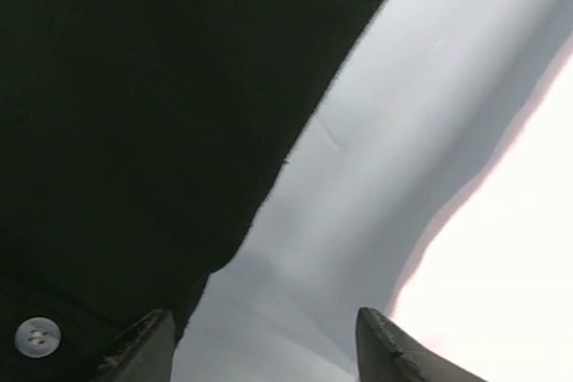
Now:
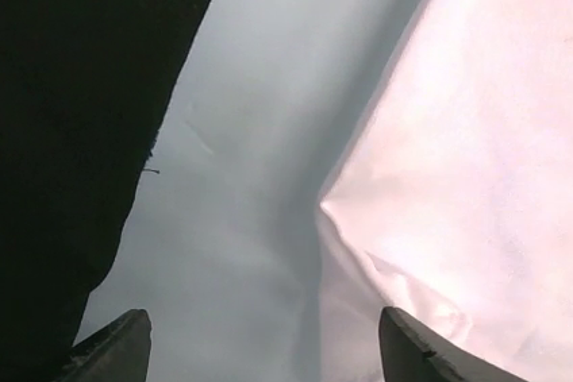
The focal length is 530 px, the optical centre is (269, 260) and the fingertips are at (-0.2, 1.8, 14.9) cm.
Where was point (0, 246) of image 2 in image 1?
[145, 219]
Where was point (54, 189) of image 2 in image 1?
[203, 170]
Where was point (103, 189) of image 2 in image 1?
[249, 174]
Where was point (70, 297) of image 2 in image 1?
[198, 276]
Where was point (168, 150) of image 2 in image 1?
[300, 144]
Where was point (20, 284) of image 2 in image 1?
[157, 257]
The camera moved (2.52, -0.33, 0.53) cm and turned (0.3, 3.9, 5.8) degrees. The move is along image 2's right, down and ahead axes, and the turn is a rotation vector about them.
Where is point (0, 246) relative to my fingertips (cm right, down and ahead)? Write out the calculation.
Same point in image 1: (145, 219)
Lens distortion: small
Corrected for the turn = (145, 219) rotated by (-0.3, -3.9, -5.8) degrees = (103, 236)
Shift in x = 103 - 0 = 103 px
Pixels from centre = 103 - 269 = -166 px
Depth = (focal length · move right - pixels from centre · move ahead) / shift = (530 · 2.52 - (-166) · 0.53) / 103 = (1335.6 - (-87.98)) / 103 = 1423.58 / 103 = 13.8 cm
Right of the camera = (x - centre x) · depth / focal length = (0 - 269) · 13.8 / 530 = -7.0 cm
Down from the camera = (y - centre y) · depth / focal length = (246 - 260) · 13.8 / 530 = -0.4 cm
Offset = (right, down, depth) - fingertips = (-7.0, -0.4, 13.8) - (-0.2, 1.8, 14.9) = (-6.8, -2.2, -1.1) cm
Between the fingers? no
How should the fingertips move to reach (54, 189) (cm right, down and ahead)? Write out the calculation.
Same point in image 1: (203, 170)
Lens distortion: small
Corrected for the turn = (203, 170) rotated by (-0.3, -3.9, -5.8) degrees = (157, 181)
Shift in x = 157 - 54 = 103 px
Pixels from centre = 157 - 269 = -112 px
Depth = (focal length · move right - pixels from centre · move ahead) / shift = (530 · 2.52 - (-112) · 0.53) / 103 = (1335.6 - (-59.36)) / 103 = 1394.96 / 103 = 13.5 cm
Right of the camera = (x - centre x) · depth / focal length = (54 - 269) · 13.5 / 530 = -5.5 cm
Down from the camera = (y - centre y) · depth / focal length = (189 - 260) · 13.5 / 530 = -1.8 cm
Offset = (right, down, depth) - fingertips = (-5.5, -1.8, 13.5) - (-0.2, 1.8, 14.9) = (-5.3, -3.6, -1.4) cm
Between the fingers? no
